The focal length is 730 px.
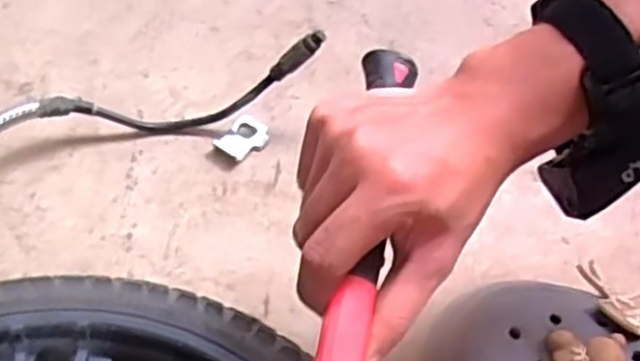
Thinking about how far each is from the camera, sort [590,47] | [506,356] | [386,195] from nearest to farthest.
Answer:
[386,195], [590,47], [506,356]

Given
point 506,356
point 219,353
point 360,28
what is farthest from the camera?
point 360,28

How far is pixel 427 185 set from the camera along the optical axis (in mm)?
300

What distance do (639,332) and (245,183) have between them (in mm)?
275

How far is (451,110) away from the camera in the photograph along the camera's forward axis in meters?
0.333

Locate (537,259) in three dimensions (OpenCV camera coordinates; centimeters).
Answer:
(15.3, 5.7, 53.3)

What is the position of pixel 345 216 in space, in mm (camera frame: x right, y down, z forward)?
(10, 14, 296)

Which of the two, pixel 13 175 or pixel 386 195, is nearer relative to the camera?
pixel 386 195

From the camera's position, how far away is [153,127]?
21.76 inches

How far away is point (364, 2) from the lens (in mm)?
628

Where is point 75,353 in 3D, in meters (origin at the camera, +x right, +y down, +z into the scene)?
(-0.140, 0.100, 0.408)

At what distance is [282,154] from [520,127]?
24.9 cm

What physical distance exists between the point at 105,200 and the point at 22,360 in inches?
5.96

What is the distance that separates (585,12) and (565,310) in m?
0.200

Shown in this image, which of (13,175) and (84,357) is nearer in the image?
(84,357)

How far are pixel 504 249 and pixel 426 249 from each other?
229mm

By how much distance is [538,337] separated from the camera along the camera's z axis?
450mm

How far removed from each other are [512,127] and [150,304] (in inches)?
8.77

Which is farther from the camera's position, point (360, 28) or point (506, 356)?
point (360, 28)

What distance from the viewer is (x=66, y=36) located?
0.589m

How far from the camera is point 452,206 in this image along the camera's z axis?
31.2cm

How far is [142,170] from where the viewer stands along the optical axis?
538 mm

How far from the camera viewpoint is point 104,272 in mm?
500
